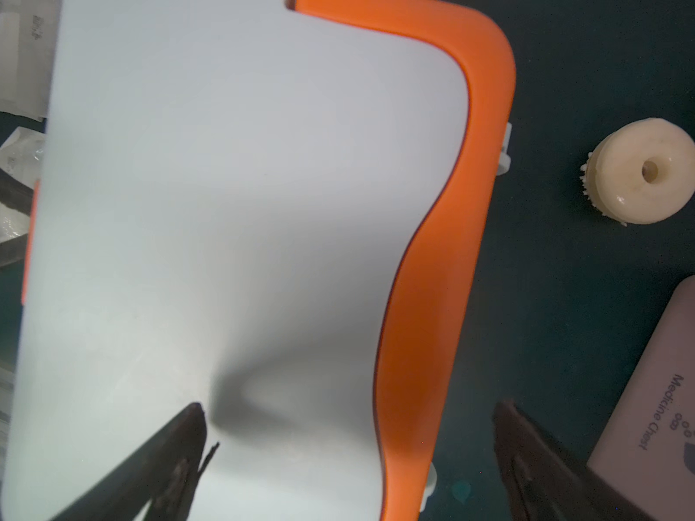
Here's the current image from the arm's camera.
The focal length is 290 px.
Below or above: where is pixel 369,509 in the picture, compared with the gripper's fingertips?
Below.
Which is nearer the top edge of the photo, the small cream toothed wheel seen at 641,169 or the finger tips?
The small cream toothed wheel seen at 641,169.
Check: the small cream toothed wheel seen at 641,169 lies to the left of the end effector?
No.
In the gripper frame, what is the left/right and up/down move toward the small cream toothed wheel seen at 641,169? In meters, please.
right 0.221, then up 0.044
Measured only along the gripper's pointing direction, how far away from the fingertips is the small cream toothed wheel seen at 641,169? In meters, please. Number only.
0.161
